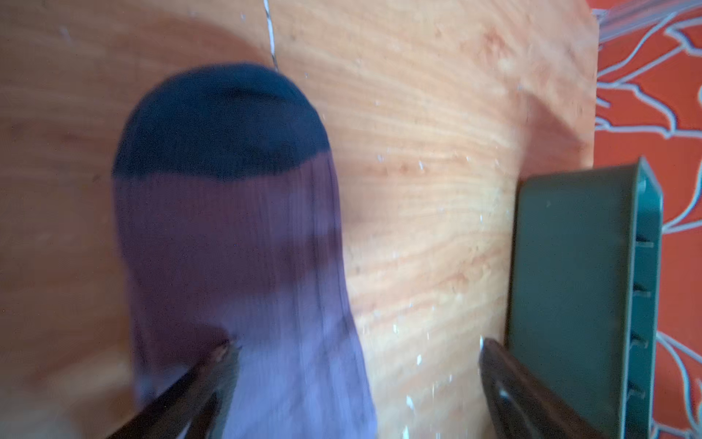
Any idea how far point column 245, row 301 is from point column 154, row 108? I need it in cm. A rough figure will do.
Straight line: 7 centimeters.
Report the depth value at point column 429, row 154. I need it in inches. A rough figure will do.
Around 7 inches.
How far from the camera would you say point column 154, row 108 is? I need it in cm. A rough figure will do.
Point column 154, row 108 sits about 8 centimeters away.
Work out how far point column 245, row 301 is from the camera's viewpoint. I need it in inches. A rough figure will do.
The depth is 4 inches.
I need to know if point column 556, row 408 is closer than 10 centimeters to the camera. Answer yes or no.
Yes
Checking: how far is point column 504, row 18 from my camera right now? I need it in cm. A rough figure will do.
Around 23 centimeters.
